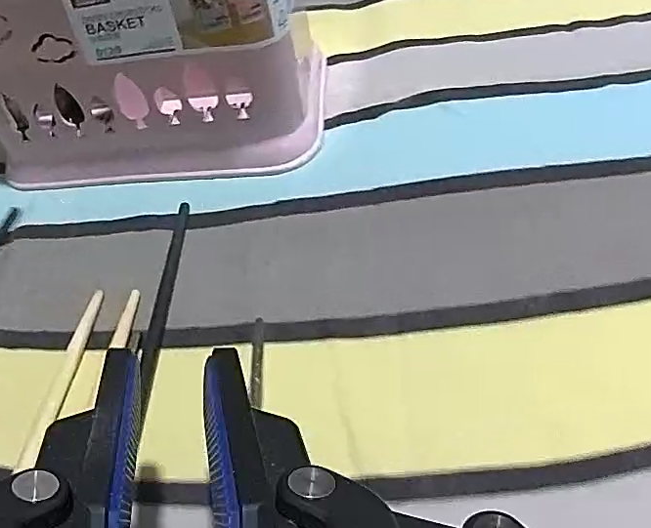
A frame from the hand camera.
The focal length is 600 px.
spatial distance the point at x=110, y=332 to the point at x=584, y=296 (meters) = 0.152
depth of the point at x=7, y=62 (meters) = 0.197
the point at x=373, y=107 vs the point at x=478, y=288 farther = point at x=373, y=107
est. distance the point at x=373, y=107 to the point at x=226, y=195 (meters) = 0.074
the point at x=584, y=296 observed depth (meters) = 0.176
further back: the point at x=226, y=195 or the point at x=110, y=332 = point at x=226, y=195
the point at x=125, y=89 distance to camera (meters) = 0.208
the point at x=125, y=89–the point at x=478, y=288 distance (meters) = 0.143
